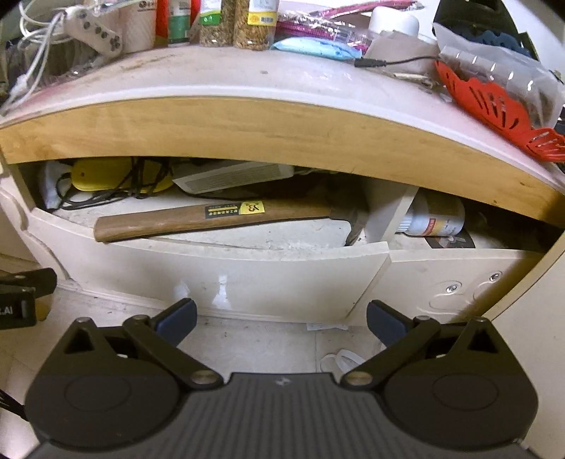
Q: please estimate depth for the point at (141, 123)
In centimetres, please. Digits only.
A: 16.2
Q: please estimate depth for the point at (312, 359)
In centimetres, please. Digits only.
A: 40.1
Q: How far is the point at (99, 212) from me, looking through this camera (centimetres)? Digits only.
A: 29.7
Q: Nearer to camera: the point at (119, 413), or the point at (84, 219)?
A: point at (119, 413)
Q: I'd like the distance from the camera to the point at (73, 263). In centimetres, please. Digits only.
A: 30.8
